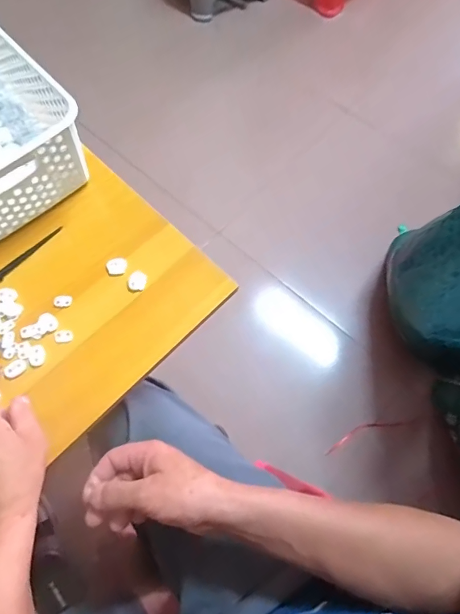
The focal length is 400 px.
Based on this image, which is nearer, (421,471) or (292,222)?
(421,471)

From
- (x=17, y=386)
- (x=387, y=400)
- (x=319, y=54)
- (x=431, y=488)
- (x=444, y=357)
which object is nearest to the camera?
(x=17, y=386)

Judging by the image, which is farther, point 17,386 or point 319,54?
point 319,54

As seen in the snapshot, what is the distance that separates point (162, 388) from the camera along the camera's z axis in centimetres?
54.0

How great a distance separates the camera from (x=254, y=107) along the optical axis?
110.2cm

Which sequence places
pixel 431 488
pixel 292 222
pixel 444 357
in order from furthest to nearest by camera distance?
pixel 292 222, pixel 444 357, pixel 431 488

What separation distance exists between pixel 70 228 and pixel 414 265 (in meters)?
0.66

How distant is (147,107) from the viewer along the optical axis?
4.165ft

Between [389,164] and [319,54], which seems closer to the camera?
[389,164]

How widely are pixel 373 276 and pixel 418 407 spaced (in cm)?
35.6

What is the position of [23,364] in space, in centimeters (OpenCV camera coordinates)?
(-22.4, 6.3, 43.6)

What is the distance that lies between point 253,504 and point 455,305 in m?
0.48

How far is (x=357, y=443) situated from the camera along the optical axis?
898 millimetres

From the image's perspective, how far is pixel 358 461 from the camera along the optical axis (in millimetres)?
899

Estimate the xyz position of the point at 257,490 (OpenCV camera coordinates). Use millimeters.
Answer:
(24, 161, 353)

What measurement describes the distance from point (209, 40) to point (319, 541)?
5.115 ft

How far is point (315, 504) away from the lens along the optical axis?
348 mm

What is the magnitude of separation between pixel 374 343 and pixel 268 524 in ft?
2.58

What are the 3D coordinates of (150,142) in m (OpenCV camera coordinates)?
(-0.257, -0.530, 1.296)

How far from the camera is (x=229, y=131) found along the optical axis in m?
1.17

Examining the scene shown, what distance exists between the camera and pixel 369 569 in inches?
13.06

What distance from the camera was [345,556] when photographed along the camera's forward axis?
0.34m

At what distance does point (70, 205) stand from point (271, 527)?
0.42 m
